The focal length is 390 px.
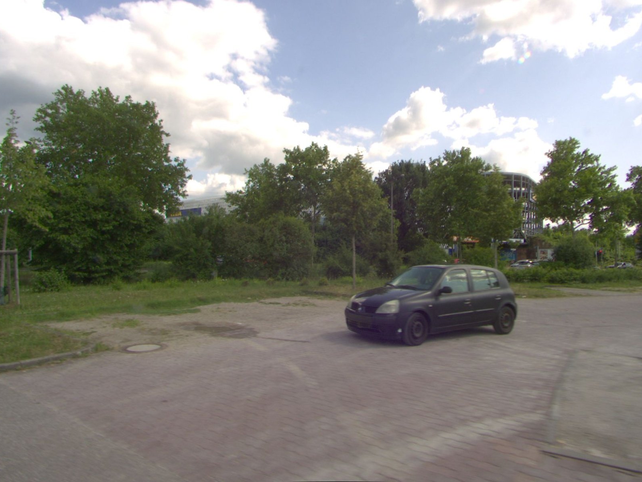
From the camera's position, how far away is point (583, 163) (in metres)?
41.9

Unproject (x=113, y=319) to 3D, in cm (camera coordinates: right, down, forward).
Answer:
(-481, 175, 933)

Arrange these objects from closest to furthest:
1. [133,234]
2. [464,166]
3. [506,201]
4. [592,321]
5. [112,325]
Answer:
[112,325] → [592,321] → [506,201] → [133,234] → [464,166]

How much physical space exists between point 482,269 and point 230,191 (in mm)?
33491

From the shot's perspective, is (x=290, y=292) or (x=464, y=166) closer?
(x=290, y=292)

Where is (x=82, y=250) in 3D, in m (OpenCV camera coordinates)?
(-11.48, 0.44, 19.45)

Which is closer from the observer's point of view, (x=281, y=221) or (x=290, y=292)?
(x=290, y=292)

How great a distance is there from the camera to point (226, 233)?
2216cm

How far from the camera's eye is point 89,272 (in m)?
19.9

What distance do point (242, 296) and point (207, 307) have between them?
105 inches

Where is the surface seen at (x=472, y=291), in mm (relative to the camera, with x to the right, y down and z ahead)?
(2972, 953, 7567)

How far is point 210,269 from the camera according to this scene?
21.5m

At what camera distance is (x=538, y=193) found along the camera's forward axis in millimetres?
42392

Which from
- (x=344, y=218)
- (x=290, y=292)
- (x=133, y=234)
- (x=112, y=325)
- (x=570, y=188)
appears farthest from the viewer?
(x=570, y=188)

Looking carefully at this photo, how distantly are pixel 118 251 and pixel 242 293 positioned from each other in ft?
31.9

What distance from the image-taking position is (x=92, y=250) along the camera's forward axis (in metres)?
19.8

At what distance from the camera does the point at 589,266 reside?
95.3 ft

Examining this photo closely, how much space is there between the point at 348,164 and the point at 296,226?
7.16 meters

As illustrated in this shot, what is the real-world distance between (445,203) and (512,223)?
56.6ft

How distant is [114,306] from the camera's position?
35.5ft

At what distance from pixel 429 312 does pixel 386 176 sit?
62347 millimetres

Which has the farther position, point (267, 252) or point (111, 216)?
point (267, 252)

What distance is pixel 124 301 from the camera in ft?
38.6
